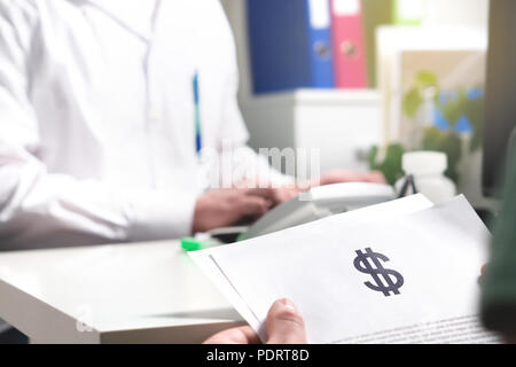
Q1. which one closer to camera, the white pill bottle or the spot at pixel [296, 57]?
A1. It's the white pill bottle.

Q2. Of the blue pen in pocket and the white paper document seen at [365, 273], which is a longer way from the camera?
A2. The blue pen in pocket lies farther out.

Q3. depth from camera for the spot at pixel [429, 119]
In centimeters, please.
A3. 141 centimetres.

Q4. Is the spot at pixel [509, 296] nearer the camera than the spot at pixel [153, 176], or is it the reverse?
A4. The spot at pixel [509, 296], I think.

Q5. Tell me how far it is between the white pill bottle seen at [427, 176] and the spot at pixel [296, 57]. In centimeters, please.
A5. Somewhere around 35 centimetres.

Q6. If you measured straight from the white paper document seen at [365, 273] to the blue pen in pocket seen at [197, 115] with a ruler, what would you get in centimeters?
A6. Looks like 48 centimetres.

